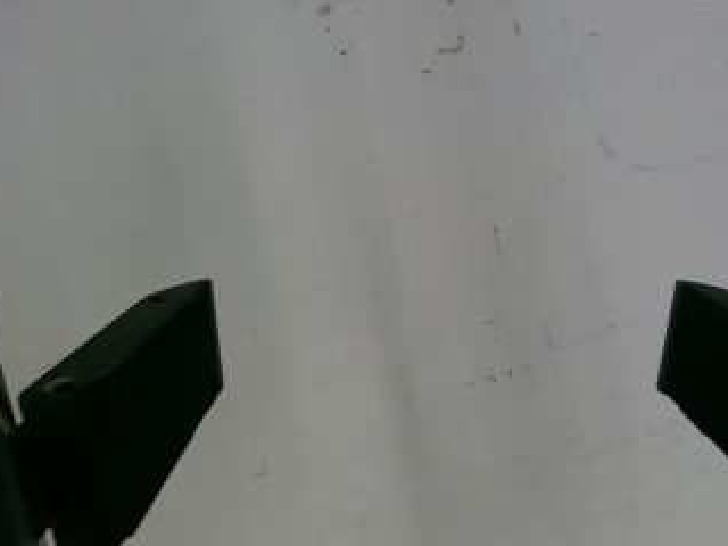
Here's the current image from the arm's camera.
Operator: What is the distance between the spot at pixel (26,362) and the spot at pixel (544,224), measured point to point? [centimeters] Leave out the unit.
Robot: 25.1
Operator: The spot at pixel (26,362): less than 35 cm from camera? Reply YES or NO.
Robot: YES
Operator: What's the camera depth reading for the spot at pixel (544,224)? [centimeters] Leave out the unit.
Robot: 23.8
